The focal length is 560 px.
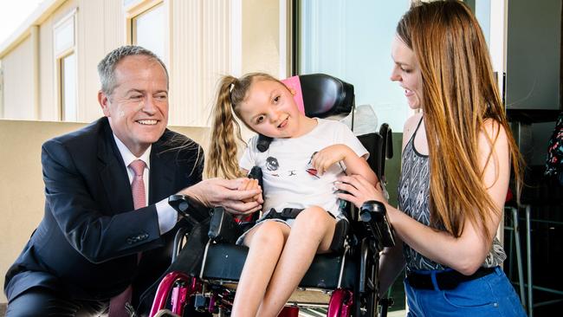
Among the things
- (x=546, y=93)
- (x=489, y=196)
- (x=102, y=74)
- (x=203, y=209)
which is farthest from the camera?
(x=546, y=93)

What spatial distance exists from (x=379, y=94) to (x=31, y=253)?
176cm

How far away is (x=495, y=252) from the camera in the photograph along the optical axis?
132 centimetres

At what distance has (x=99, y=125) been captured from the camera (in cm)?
172

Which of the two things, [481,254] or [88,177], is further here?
[88,177]

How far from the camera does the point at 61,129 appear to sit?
9.76 ft

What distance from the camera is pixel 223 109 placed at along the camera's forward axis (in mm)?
1790

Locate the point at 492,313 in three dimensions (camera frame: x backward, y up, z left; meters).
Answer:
(-1.22, -0.34, -0.46)

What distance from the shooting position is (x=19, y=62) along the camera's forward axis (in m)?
11.0

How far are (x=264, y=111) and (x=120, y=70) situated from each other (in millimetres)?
443

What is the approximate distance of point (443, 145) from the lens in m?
1.18

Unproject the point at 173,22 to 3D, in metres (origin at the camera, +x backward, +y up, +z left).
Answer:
(-4.69, 1.14, 0.91)

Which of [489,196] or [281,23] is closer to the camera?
[489,196]

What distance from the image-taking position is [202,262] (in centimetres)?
141

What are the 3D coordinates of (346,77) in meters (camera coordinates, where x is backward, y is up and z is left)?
(-3.13, 0.46, -0.37)

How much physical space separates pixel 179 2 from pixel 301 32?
134 cm

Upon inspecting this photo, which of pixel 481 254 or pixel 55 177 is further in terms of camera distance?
pixel 55 177

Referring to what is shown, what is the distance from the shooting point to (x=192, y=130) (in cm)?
334

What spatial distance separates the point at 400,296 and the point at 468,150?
1.86 metres

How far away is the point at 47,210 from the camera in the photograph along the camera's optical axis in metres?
1.71

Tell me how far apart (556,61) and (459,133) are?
8.10 ft

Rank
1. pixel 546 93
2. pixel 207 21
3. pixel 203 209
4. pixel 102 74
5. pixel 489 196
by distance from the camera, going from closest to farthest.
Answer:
pixel 489 196 < pixel 203 209 < pixel 102 74 < pixel 546 93 < pixel 207 21

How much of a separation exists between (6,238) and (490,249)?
253cm
